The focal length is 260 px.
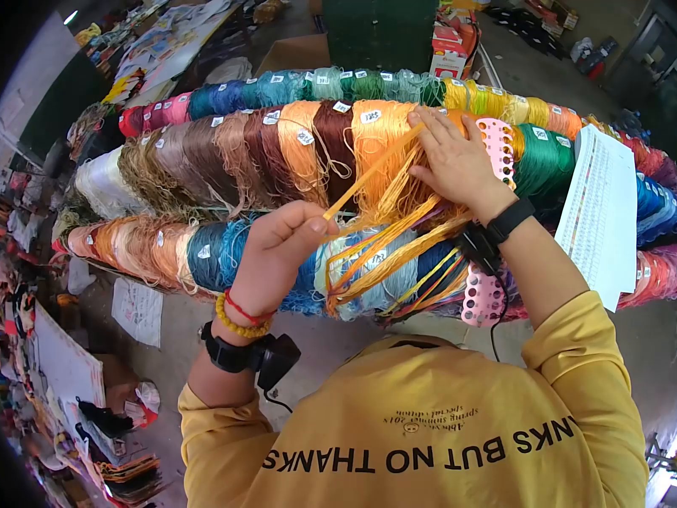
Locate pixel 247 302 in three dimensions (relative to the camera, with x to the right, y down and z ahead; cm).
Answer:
(-7.7, 4.0, 20.8)

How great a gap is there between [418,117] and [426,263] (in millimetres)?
200

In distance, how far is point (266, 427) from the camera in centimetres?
26.3

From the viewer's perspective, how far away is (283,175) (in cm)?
41.0

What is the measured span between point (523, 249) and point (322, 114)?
307 millimetres

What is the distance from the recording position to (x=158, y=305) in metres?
1.445

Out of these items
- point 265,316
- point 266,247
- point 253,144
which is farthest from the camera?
point 253,144

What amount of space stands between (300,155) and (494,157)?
11.02 inches

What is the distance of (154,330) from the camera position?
1.404 meters

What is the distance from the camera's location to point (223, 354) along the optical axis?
22.7 cm

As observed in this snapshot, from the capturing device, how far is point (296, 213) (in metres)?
0.215

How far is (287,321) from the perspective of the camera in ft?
4.633

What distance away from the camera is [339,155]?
36.0cm

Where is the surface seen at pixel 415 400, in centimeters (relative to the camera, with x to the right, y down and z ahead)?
(6.9, 13.7, 20.9)

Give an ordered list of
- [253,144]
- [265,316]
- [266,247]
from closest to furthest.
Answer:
[266,247] < [265,316] < [253,144]

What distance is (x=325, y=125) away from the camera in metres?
0.326

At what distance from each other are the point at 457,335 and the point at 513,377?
4.200 feet

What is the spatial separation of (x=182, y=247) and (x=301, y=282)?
20.1cm

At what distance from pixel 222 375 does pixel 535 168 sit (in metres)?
0.515

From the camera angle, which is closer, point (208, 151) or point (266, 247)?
point (266, 247)

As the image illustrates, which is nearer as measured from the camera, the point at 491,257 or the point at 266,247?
the point at 266,247

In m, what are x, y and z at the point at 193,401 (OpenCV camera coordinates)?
(-0.172, 0.166, 0.231)
